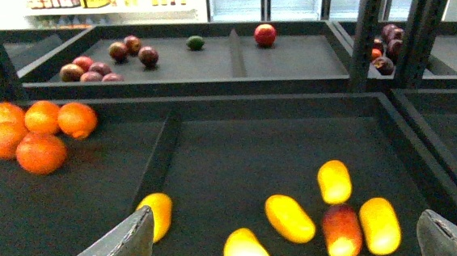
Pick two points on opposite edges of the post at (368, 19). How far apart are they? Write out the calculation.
Real span ≈ 5.5 cm
Edge pixels: (356, 18), (377, 21)
Span in pixels = √((377 - 356)² + (21 - 18)²) = 21 px
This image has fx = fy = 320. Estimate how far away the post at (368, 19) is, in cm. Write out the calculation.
Depth = focal length × real span / span in pixels = 320 × 5.5 / 21 = 83.8 cm
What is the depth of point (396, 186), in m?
0.709
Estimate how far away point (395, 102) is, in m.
0.899
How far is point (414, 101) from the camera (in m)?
0.938
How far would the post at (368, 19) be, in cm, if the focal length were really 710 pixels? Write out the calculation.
Depth = focal length × real span / span in pixels = 710 × 5.5 / 21 = 186.0 cm
